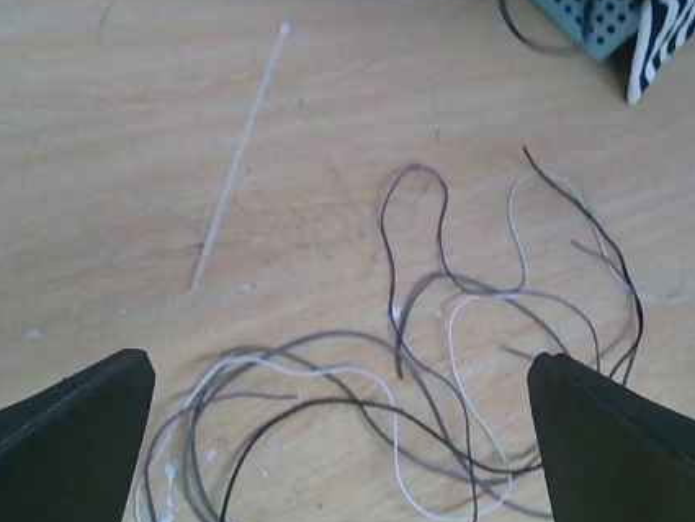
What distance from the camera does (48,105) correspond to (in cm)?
42.8

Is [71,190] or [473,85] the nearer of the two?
[71,190]

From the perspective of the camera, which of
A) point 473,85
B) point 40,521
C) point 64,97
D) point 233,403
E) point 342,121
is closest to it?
point 40,521

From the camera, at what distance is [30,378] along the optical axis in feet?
1.152

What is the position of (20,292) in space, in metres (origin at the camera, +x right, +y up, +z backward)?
(-0.192, -0.018, -0.370)

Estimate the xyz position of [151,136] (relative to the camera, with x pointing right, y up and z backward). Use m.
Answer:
(-0.136, 0.086, -0.445)

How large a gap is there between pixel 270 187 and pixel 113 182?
4.20 inches

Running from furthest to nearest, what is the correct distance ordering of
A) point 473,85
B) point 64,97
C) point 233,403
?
1. point 473,85
2. point 64,97
3. point 233,403

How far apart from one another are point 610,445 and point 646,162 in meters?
0.582

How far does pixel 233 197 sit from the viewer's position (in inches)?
17.58

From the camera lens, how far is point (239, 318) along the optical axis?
0.410 metres

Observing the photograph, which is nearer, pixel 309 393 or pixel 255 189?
pixel 309 393

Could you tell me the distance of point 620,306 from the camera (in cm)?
52.7

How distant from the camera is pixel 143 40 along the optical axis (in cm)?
47.7

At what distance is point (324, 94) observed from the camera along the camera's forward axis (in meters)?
0.516

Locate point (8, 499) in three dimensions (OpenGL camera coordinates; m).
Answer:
(-0.046, -0.033, -0.084)

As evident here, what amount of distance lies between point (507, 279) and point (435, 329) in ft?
0.271

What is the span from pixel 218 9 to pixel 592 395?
48.4 cm

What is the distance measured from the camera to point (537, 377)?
0.467 ft

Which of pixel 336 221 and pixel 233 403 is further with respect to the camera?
pixel 336 221

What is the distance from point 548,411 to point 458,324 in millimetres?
336

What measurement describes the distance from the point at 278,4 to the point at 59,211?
261 mm

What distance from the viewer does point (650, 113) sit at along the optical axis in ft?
2.133
